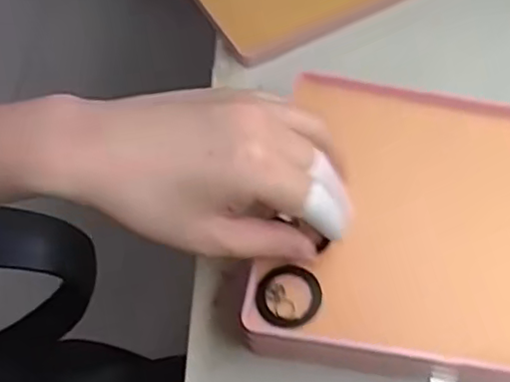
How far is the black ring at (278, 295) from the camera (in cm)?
34.2
